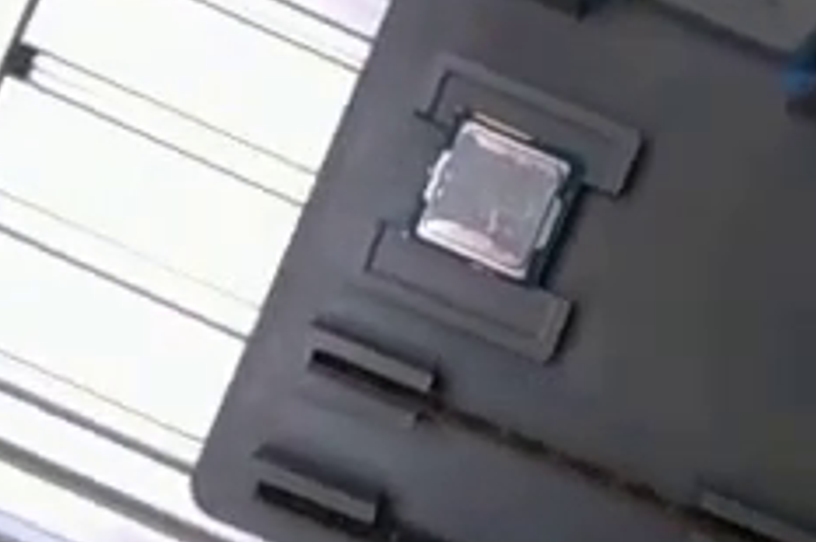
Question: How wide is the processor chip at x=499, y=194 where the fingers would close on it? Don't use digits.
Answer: Thirty-five millimetres.

